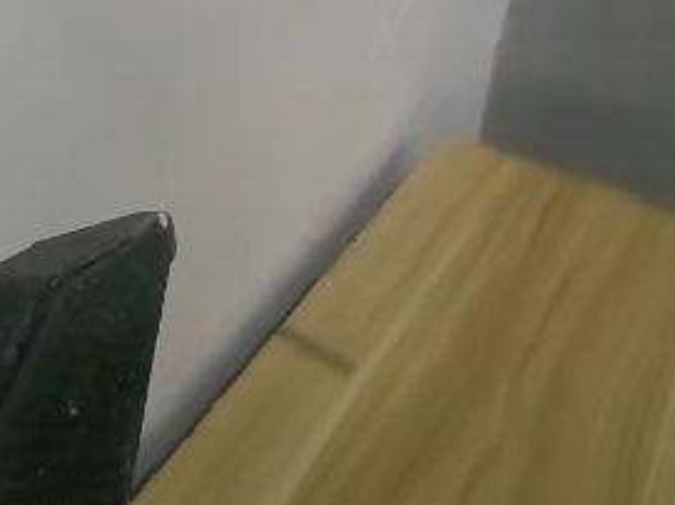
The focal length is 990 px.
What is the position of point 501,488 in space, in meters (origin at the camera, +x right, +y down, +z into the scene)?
(0.070, 0.099, 0.421)

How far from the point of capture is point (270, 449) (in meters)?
0.426

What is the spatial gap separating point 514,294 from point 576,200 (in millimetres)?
98

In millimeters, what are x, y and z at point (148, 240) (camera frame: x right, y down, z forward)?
(-18, -1, 96)

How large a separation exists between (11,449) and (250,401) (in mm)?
377

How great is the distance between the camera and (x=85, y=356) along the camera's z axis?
8.0 centimetres

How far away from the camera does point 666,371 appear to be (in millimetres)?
478

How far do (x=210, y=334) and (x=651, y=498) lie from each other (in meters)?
0.203

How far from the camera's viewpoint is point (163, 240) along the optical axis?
100 mm

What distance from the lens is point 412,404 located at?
1.477 feet

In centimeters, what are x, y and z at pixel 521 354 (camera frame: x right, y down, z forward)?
(9.0, 4.9, 48.0)

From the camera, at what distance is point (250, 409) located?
1.444ft

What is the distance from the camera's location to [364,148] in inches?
19.99

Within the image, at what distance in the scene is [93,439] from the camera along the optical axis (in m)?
0.082

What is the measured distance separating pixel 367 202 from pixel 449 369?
124 millimetres

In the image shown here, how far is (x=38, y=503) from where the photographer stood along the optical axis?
73 millimetres

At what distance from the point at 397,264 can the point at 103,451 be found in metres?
0.436
